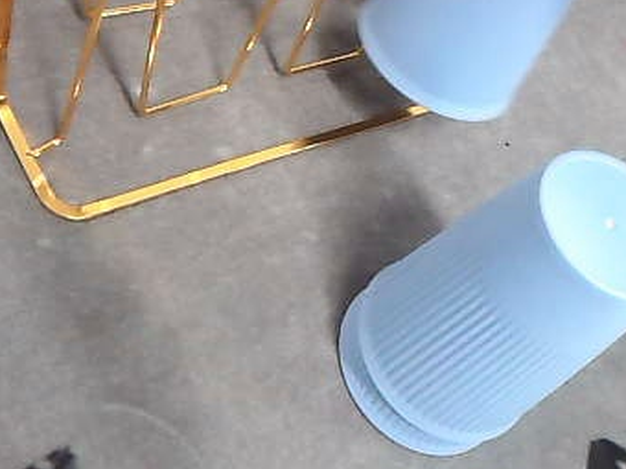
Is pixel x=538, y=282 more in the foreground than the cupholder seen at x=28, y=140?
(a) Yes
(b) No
(a) Yes
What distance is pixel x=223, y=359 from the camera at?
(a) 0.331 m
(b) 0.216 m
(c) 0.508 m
(a) 0.331 m
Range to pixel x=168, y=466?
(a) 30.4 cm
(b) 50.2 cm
(a) 30.4 cm
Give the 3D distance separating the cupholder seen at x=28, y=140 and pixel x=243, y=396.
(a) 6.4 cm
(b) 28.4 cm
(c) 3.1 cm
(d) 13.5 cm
(d) 13.5 cm
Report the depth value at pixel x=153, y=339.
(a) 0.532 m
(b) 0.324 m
(b) 0.324 m
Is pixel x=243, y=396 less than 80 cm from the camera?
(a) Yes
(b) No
(a) Yes
